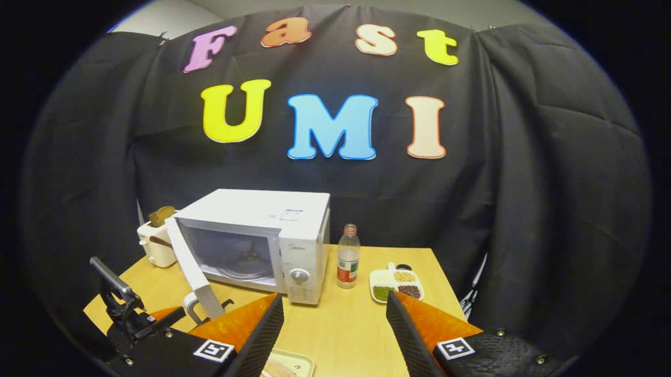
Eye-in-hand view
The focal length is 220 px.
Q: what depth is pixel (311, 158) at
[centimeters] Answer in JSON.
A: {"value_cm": 82.5}
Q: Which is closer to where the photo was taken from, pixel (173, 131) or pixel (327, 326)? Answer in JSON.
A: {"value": "pixel (327, 326)"}
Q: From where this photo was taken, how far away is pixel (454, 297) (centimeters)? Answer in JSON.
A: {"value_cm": 46.7}
